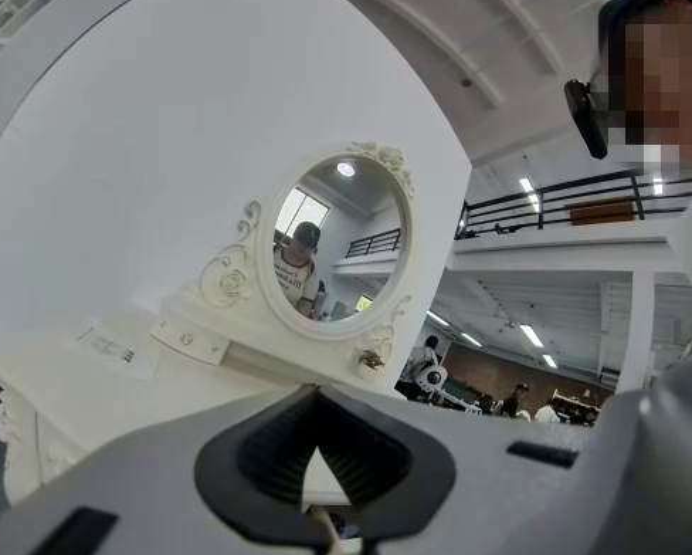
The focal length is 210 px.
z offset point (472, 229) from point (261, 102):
119.3 inches
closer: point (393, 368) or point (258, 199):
Point (258, 199)
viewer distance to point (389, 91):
28.8 inches
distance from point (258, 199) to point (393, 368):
29.6 inches
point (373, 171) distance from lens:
28.3 inches
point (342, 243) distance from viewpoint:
27.3 inches
